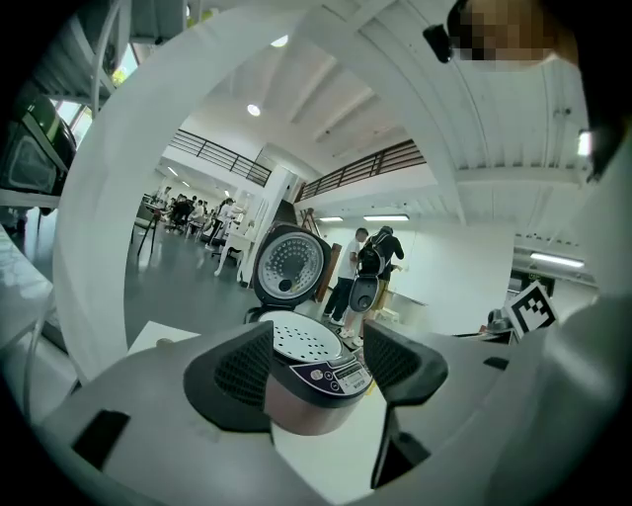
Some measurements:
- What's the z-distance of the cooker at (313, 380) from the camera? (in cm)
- 19.3 cm, roughly.
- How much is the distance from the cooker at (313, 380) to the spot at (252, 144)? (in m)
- It comes to 6.633 m.
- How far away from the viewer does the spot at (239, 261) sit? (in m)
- The depth is 2.994 m.
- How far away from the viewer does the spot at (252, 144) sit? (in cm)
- Estimated at 464.2 cm.
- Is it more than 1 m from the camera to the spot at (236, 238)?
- yes
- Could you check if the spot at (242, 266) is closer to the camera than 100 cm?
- no
